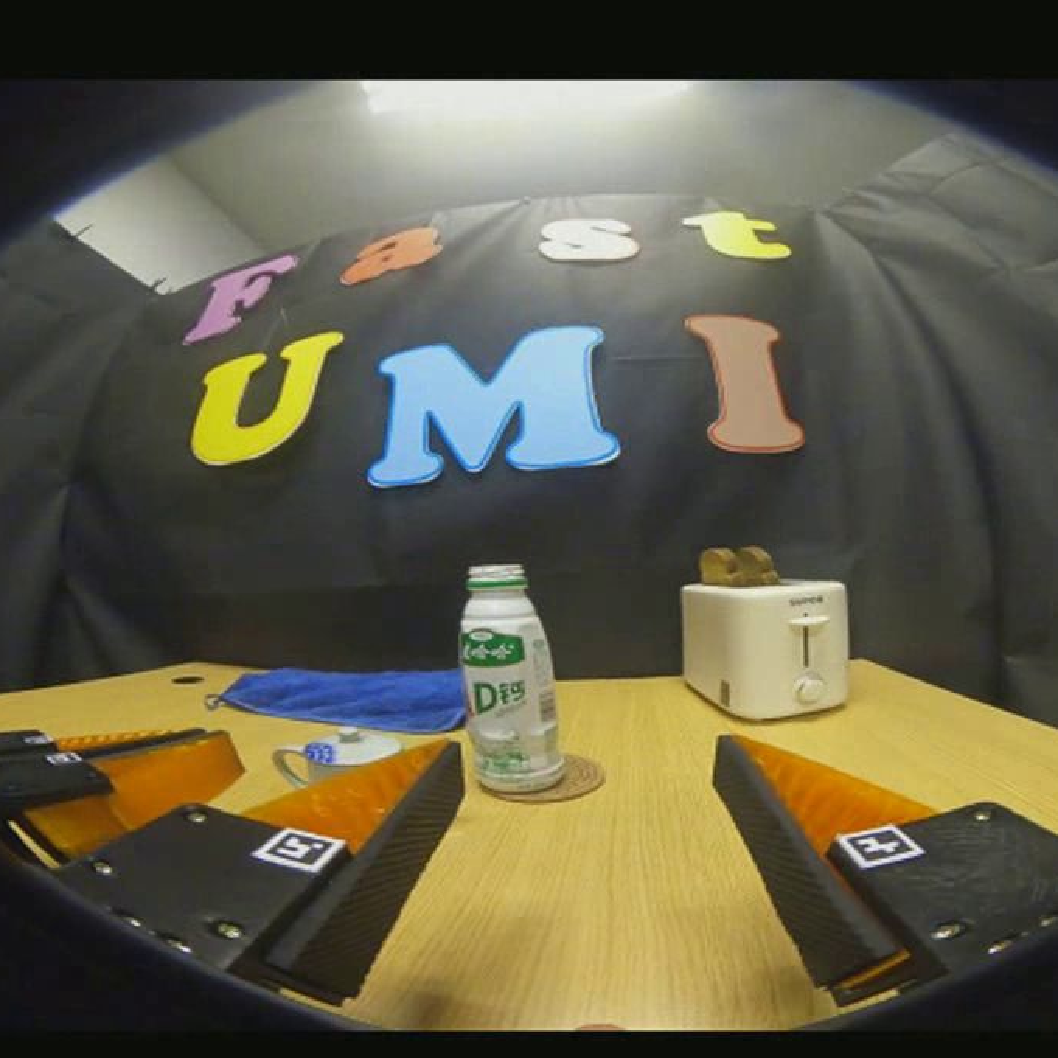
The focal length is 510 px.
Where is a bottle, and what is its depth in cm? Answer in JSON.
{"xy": [508, 682], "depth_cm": 30.4}
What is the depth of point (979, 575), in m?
0.525
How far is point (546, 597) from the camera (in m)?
0.688
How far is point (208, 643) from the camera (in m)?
0.788
